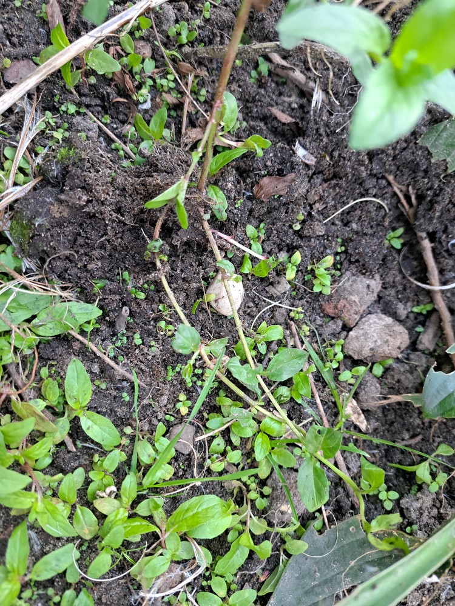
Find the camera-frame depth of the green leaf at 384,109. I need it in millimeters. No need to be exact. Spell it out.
One hundred sixty-eight millimetres
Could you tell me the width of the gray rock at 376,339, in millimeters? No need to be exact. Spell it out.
Twenty-four millimetres
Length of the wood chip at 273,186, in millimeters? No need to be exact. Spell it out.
Twenty-three millimetres
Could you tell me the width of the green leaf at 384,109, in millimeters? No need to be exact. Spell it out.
Nineteen millimetres
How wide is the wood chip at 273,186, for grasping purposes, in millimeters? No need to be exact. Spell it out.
Ten millimetres
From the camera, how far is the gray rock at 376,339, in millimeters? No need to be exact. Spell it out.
Two hundred eighty-four millimetres
